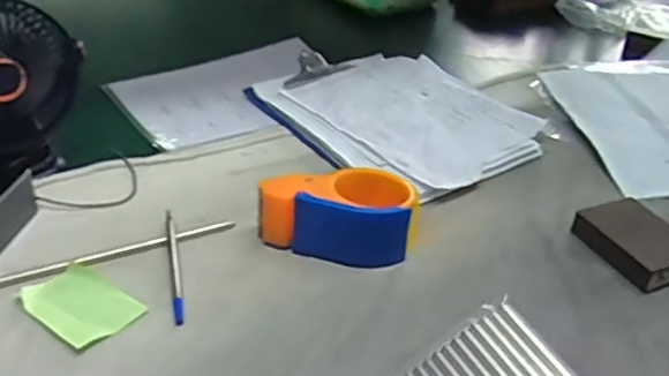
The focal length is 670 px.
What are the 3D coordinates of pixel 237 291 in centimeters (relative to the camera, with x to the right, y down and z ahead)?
(-8.2, 8.7, 56.7)

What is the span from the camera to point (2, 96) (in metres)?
0.63

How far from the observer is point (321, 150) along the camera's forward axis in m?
0.76

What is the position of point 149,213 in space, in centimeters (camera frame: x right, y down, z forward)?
(-17.6, 2.5, 63.9)

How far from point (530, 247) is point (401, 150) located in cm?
19.0

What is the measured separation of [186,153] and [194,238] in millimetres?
165

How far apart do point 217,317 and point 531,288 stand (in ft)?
0.87

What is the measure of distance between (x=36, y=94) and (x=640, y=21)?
1.04m

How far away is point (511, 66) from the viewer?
1.04m

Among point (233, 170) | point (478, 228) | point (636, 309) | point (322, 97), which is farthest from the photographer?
point (322, 97)

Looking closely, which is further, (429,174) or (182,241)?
(429,174)

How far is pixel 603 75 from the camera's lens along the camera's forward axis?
0.98m

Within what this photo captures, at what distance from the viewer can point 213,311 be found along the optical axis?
54.6cm

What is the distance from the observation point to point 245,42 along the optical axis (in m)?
1.37

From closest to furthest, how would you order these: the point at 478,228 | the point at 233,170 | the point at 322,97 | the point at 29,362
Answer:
the point at 29,362 < the point at 478,228 < the point at 233,170 < the point at 322,97

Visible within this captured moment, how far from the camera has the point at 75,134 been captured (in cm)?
79.5

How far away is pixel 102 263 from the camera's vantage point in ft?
1.93

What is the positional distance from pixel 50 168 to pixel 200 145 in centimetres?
16.4

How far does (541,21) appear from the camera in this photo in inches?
49.04

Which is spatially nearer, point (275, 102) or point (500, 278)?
point (500, 278)

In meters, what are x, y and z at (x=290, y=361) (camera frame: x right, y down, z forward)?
(-0.033, 0.131, 0.505)

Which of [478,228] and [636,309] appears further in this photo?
[478,228]
